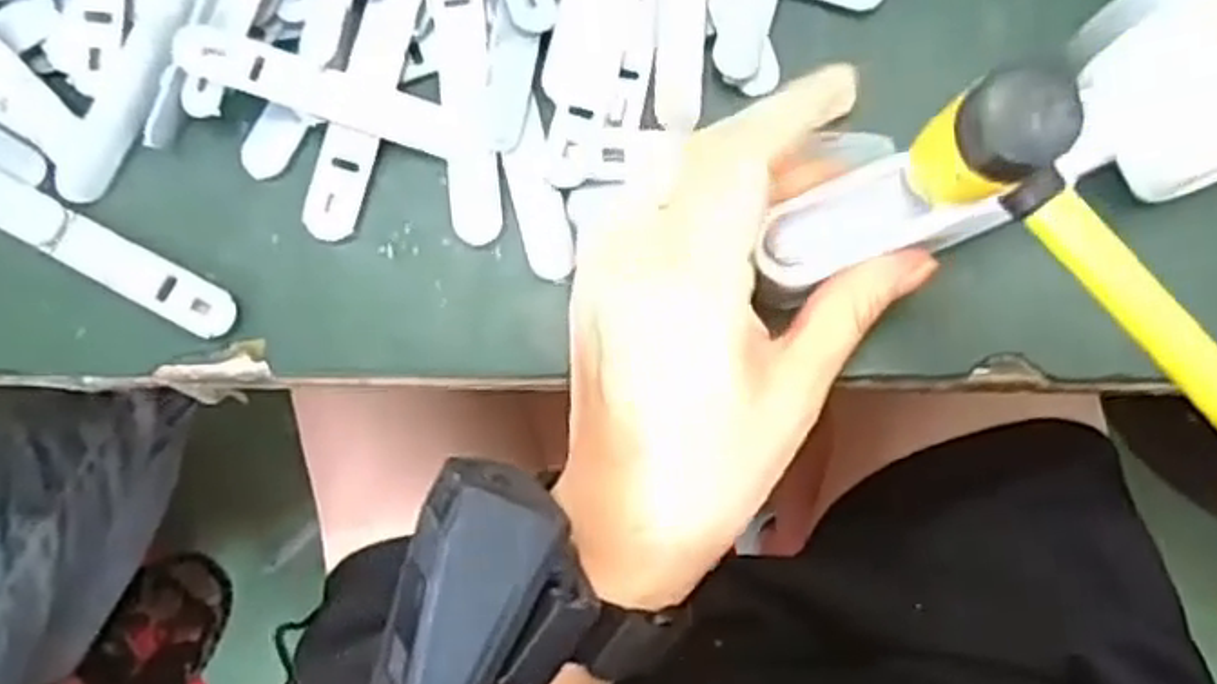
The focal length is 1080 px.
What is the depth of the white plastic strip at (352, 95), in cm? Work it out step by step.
Endpoints: (176, 39), (500, 151)
True span ≈ 10.4 cm
Apparent span = √((500 - 176)² + (151 - 39)²) = 343 px
Distance = focal length × true span / apparent span = 1080 × 10.4 / 343 = 32.7 cm
